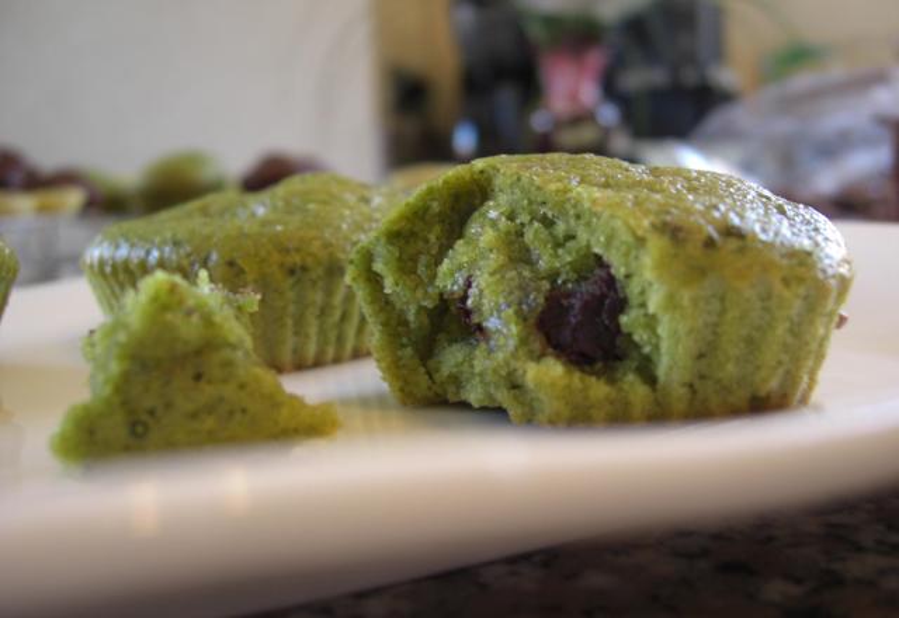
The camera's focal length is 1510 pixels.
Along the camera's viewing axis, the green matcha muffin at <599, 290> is twenty-one centimetres out.
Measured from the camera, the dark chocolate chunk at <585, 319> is twenty-two centimetres away.
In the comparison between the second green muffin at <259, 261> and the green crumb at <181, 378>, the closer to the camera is the green crumb.
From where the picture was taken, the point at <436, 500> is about seventeen centimetres away.
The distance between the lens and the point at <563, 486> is seventeen centimetres.
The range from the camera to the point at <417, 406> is twenty-four centimetres.
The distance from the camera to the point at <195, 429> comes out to twenty centimetres.
